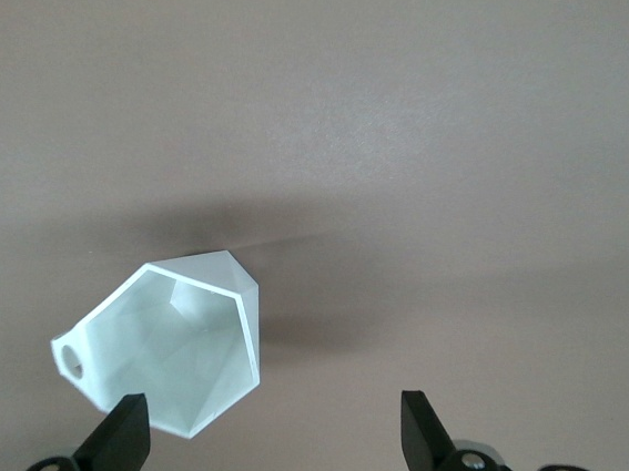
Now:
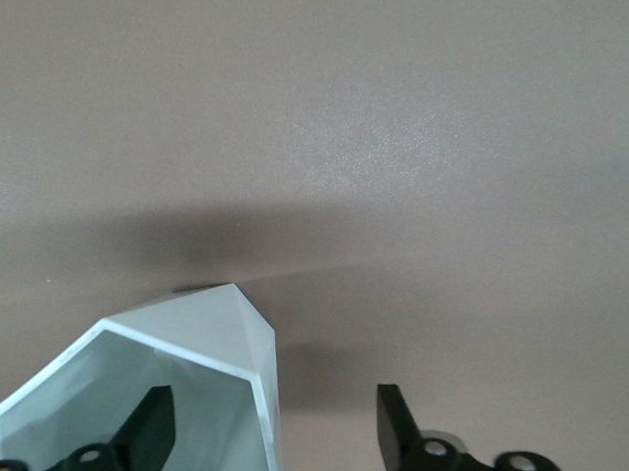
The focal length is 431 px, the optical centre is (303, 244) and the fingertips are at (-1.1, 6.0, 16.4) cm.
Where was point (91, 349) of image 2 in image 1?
[139, 283]
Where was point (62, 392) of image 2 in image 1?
[118, 315]
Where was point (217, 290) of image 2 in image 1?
[215, 254]
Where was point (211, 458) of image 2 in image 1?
[209, 376]
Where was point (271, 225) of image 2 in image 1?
[254, 207]
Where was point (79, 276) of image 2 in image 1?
[112, 248]
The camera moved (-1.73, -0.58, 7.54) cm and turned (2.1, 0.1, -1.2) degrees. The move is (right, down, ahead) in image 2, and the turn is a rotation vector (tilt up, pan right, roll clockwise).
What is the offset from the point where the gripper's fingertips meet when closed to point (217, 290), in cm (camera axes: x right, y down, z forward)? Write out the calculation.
Match in image 1: (215, 254)
Lens distortion: small
Without the rotation = (215, 254) rotated by (-2.1, -0.1, 1.2) degrees = (214, 268)
Shift in y = 268 - 290 = -22 px
Pixels from centre = 268 - 244 = 24 px
Depth = (focal length * move down - pixels from centre * move ahead) / shift = (431 * (-0.58) - 24 * 7.54) / (-22) = (-249.98 - 180.96) / (-22) = -430.94 / (-22) = 19.6 cm
Right of the camera = (x - centre x) * depth / focal length = (217 - 303) * 19.6 / 431 = -3.9 cm
Down from the camera = (y - centre y) * depth / focal length = (290 - 244) * 19.6 / 431 = 2.1 cm
Offset = (right, down, depth) - fingertips = (-3.9, 2.1, 19.6) - (-1.1, 6.0, 16.4) = (-2.8, -3.9, 3.2) cm
Between the fingers? no
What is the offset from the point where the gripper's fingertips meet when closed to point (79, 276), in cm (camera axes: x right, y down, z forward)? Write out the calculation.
Match in image 1: (112, 248)
Lens distortion: small
Without the rotation = (112, 248) rotated by (-2.1, -0.1, 1.2) degrees = (111, 260)
Shift in x = 111 - 79 = 32 px
Pixels from centre = 111 - 303 = -192 px
Depth = (focal length * move right - pixels from centre * move ahead) / shift = (431 * (-1.73) - (-192) * 7.54) / 32 = (-745.63 - (-1447.68)) / 32 = 702.05 / 32 = 21.9 cm
Right of the camera: about -11.5 cm
Down from the camera: about 1.7 cm
Offset = (right, down, depth) - fingertips = (-11.5, 1.7, 21.9) - (-1.1, 6.0, 16.4) = (-10.4, -4.3, 5.5) cm
Between the fingers? no
